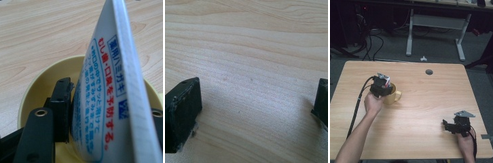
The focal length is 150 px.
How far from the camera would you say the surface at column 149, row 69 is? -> In camera coordinates, the surface at column 149, row 69 has a depth of 23.0 centimetres.
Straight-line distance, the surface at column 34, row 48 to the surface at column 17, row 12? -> A straight line from the surface at column 34, row 48 to the surface at column 17, row 12 would be 9.6 centimetres long.
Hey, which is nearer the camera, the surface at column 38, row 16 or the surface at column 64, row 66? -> Comparing how far the surface at column 38, row 16 and the surface at column 64, row 66 are from the camera, the nearer is the surface at column 64, row 66.
